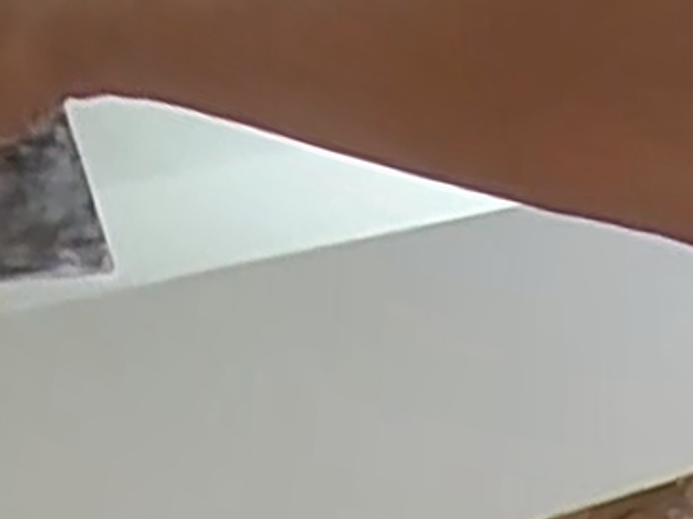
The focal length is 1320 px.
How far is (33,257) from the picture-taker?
54.8 cm

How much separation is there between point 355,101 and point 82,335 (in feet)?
0.723

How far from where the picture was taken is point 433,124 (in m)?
0.353

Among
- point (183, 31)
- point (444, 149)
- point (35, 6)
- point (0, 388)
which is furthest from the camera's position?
point (0, 388)

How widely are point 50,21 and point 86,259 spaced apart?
13.3 cm

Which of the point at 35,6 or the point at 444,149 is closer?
the point at 444,149

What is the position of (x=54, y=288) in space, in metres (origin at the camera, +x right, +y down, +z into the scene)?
(-0.115, 0.011, 0.535)

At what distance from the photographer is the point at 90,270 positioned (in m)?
0.549

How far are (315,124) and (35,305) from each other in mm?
191

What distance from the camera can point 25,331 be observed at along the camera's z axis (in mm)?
539

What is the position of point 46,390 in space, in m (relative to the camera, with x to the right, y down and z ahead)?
(-0.122, 0.054, 0.553)

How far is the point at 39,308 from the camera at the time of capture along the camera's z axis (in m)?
0.535

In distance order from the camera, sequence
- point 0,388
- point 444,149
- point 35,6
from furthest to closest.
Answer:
point 0,388 > point 35,6 > point 444,149

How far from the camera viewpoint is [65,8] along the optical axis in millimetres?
436

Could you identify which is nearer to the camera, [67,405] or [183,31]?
[183,31]

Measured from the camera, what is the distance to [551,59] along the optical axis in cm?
30.7

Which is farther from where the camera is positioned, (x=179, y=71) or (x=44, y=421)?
(x=44, y=421)

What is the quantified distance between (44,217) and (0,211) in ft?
0.056

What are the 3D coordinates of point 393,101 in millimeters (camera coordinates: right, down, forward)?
(13, -43, 356)

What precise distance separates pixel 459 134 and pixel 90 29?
0.143 metres

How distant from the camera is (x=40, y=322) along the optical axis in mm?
538

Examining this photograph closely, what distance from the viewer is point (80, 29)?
434mm

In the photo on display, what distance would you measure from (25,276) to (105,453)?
0.278ft
